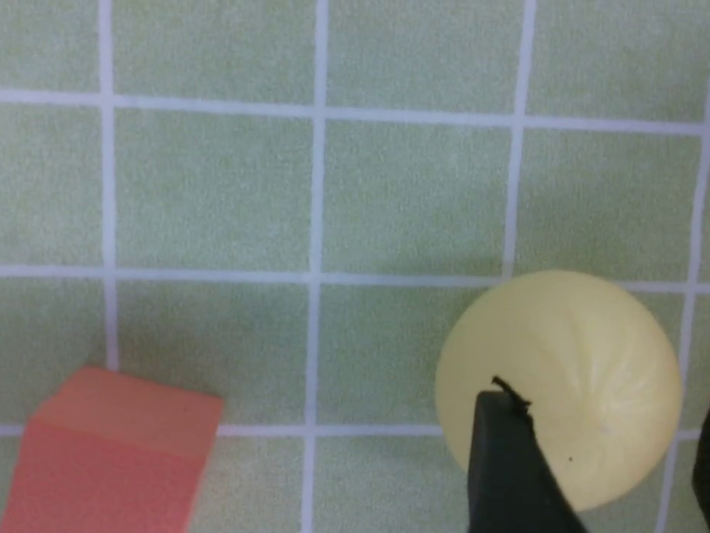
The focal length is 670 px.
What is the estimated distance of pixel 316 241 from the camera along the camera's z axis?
0.16 meters

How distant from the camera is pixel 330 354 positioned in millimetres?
166

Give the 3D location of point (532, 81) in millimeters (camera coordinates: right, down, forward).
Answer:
(42, -44, 160)

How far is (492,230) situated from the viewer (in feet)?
0.54

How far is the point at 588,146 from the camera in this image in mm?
163

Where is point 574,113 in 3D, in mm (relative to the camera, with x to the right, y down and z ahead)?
(53, -37, 161)

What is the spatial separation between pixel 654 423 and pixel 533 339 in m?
0.03

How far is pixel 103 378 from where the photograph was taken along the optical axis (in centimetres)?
15.5

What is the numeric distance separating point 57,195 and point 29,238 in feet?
0.04

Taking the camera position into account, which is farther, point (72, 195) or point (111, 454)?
point (72, 195)

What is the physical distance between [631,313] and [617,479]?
0.113 feet

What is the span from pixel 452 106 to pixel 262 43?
1.83 inches

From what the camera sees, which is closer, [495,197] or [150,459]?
[150,459]

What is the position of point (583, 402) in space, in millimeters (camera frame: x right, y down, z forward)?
(45, 27, 133)

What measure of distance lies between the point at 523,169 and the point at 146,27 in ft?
0.31

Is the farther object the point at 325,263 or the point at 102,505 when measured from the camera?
the point at 325,263

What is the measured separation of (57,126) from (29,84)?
0.01 meters

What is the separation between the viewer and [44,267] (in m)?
0.16

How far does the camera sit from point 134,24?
15.0 centimetres

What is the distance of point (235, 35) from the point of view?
0.15 meters

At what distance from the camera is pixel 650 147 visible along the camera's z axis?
0.539 ft
